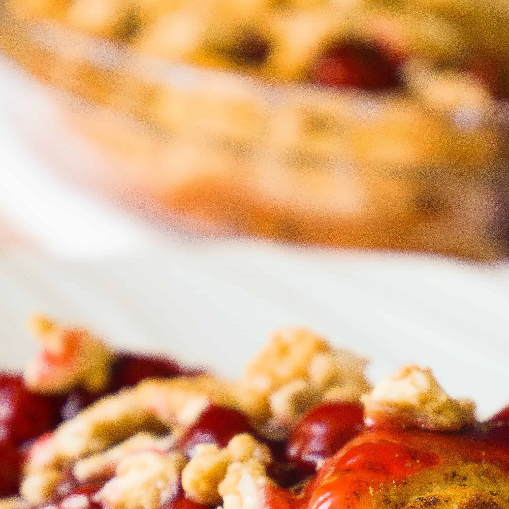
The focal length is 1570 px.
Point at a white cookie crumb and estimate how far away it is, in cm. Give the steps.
Pixel: (417, 402)
Edge pixels: (363, 395), (472, 414)
Apparent size = sqrt((472 - 363)**2 + (414 - 395)**2) = 111 px
Real size ~ 1.5 cm
Distance from the camera = focal length * real size / apparent size = 1570 * 1.5 / 111 = 21.2 cm
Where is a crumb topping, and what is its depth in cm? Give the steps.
Pixel: (130, 418)
Edge pixels: (29, 455), (227, 382)
Apparent size = sqrt((227 - 29)**2 + (455 - 382)**2) = 211 px
Real size ~ 3.1 cm
Distance from the camera = focal length * real size / apparent size = 1570 * 3.1 / 211 = 23.1 cm
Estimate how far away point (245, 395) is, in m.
0.230
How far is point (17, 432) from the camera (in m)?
0.239
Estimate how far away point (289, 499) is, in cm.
20.2
